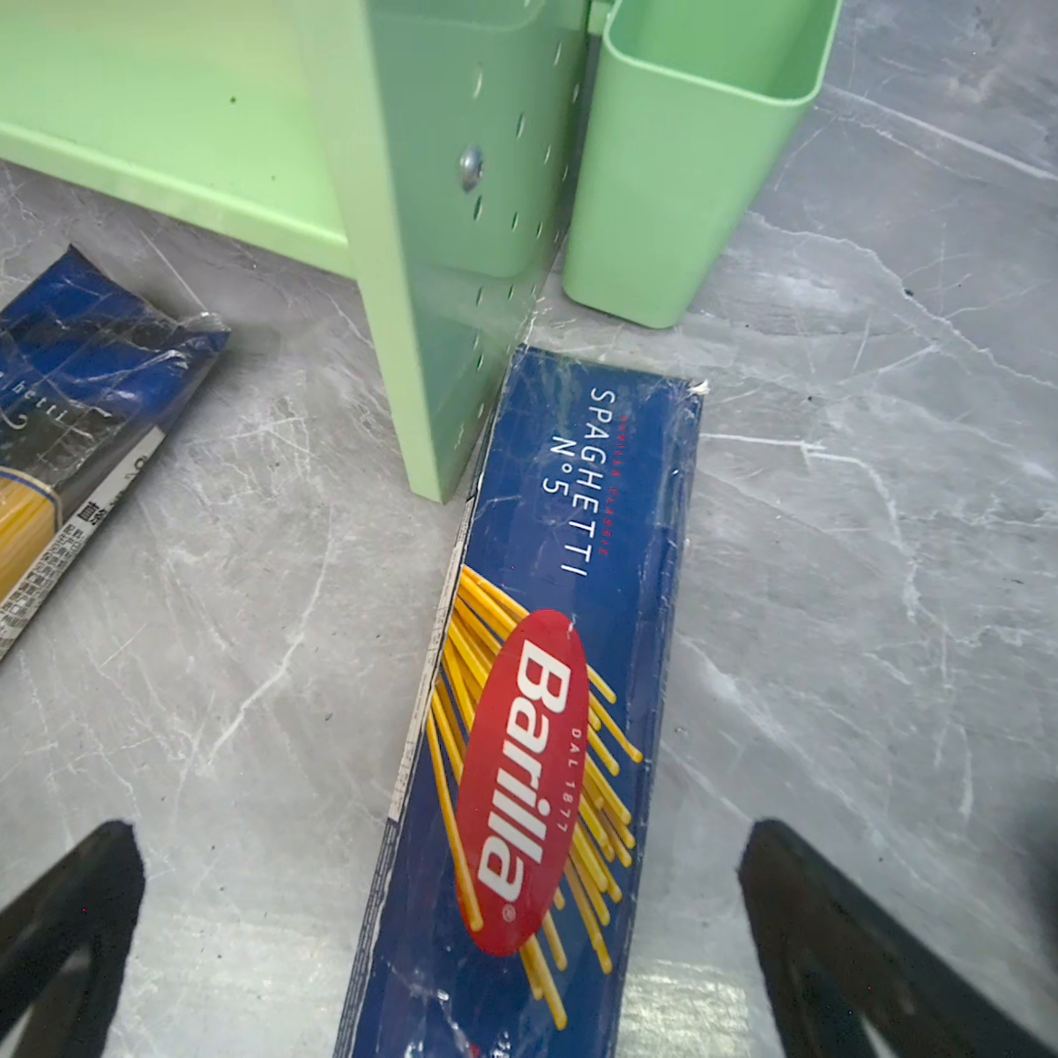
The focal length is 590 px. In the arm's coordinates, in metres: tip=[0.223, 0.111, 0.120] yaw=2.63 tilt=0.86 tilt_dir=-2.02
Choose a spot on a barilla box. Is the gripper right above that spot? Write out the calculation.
Barilla box: at (489, 967)
Going straight down, the gripper lands at: (460, 817)
Offset right in the picture ≈ 0.007 m
Offset up in the picture ≈ -0.031 m
Picture right, in the arm's axes = (cos(yaw), sin(yaw)) = (cos(2.63), sin(2.63)) = (-0.872, 0.490)
Picture up, in the arm's axes = (-sin(yaw), cos(yaw)) = (-0.490, -0.872)
Move = offset right · picture right + offset up · picture up = 0.007 · (-0.872, 0.490) + (-0.031) · (-0.490, -0.872) = (0.009, 0.030) m
New position = tip + move = (0.223, 0.111) + (0.009, 0.030) = (0.232, 0.141) m
Distance to move = √(0.009² + 0.030²) = 0.031 m
Lined up (within 0.02 m)? 0.031 ≥ 0.02, so no
